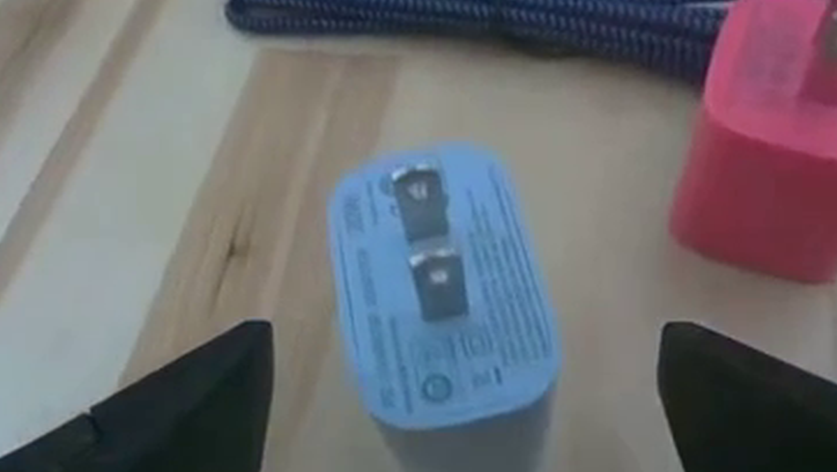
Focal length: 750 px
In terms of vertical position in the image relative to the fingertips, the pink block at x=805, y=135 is further up.
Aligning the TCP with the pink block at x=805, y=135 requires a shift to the right.
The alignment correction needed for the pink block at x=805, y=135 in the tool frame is 5.1 centimetres right and 2.8 centimetres up.
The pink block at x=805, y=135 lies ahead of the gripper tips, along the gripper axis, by 1.6 centimetres.
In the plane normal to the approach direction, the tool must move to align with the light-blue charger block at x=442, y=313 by 0.5 centimetres left and 1.0 centimetres up.
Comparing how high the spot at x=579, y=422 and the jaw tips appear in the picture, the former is lower.
